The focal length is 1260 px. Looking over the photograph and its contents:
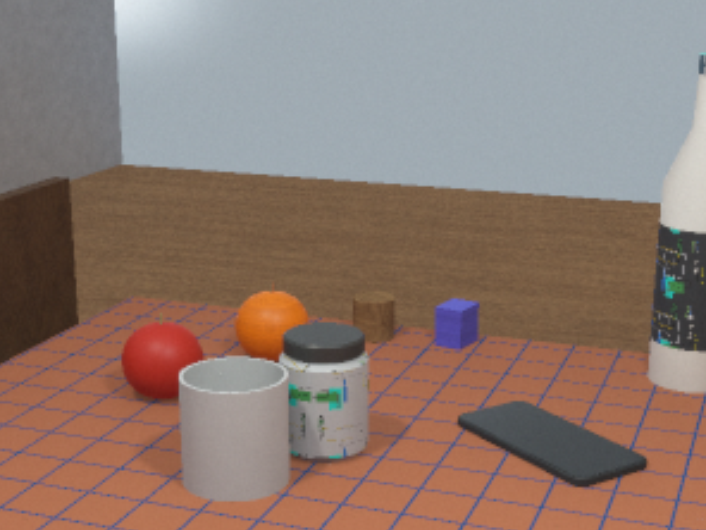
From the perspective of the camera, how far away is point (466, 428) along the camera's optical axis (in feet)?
3.470

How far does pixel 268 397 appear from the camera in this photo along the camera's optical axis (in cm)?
91.4

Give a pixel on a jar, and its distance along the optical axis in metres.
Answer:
[325, 390], 0.972 metres

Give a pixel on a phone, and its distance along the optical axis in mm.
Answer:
(552, 442), 1014 mm

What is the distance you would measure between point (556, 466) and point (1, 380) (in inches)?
20.92

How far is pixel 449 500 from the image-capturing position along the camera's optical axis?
92.7 centimetres

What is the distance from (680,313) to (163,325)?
1.528 feet

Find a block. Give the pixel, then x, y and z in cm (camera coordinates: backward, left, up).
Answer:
(456, 323), at (-126.4, -10.4, -5.9)

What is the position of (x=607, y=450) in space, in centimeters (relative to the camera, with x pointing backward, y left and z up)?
(-100.0, -20.3, -14.8)

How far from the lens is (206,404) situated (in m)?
0.907

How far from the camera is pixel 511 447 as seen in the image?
3.309ft

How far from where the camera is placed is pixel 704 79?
3.641ft

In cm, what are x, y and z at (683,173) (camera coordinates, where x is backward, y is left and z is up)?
(-112.0, -29.2, 8.1)

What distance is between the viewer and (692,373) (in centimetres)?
114.7

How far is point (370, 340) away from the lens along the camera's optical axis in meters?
1.288

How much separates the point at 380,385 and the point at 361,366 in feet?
0.615

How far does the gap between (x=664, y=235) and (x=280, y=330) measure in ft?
1.202

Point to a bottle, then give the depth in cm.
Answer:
(700, 244), 111.8 cm
